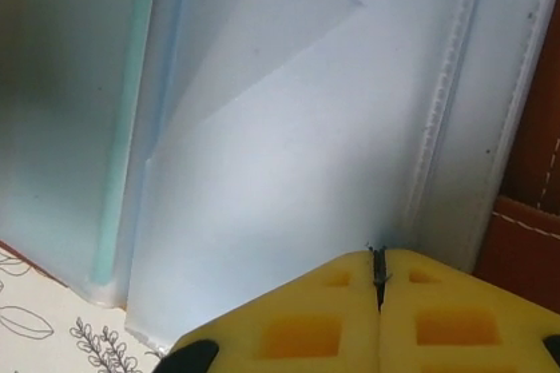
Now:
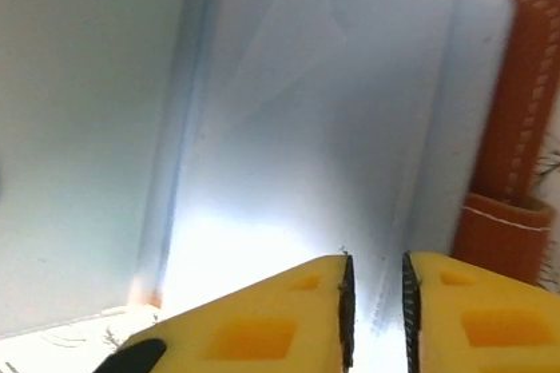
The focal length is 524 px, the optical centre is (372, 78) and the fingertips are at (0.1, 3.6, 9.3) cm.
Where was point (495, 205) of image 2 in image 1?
[528, 211]
